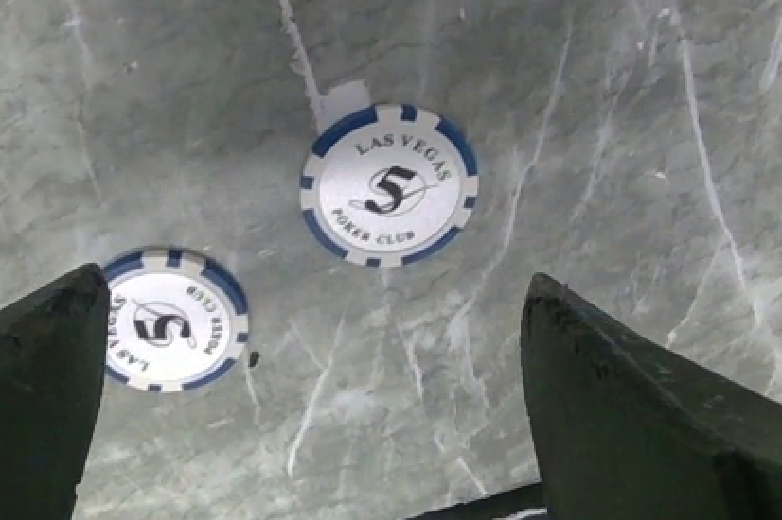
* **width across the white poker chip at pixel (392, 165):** 4cm
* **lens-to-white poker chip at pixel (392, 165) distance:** 18cm
